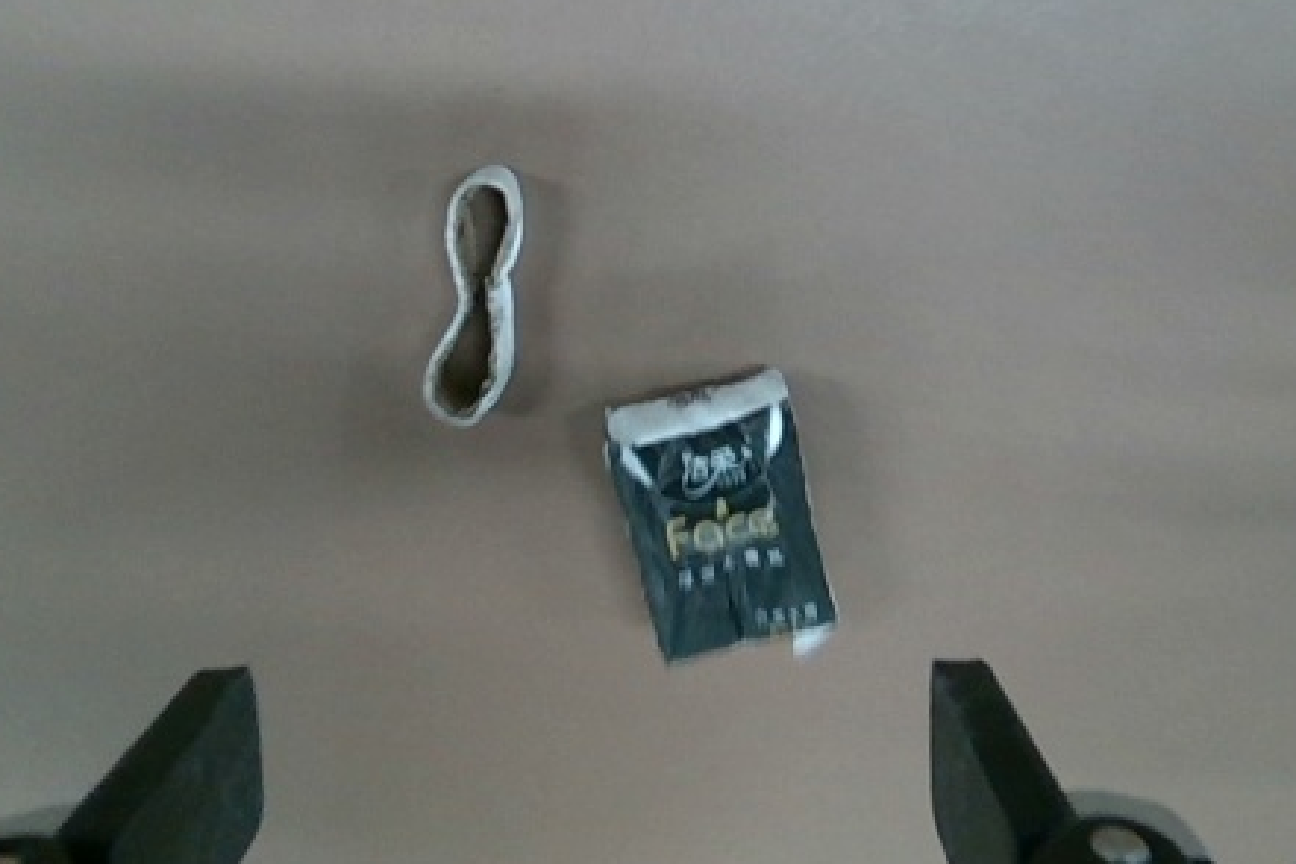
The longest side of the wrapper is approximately 74 mm.
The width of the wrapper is 49 mm.
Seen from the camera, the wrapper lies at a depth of 305 mm.
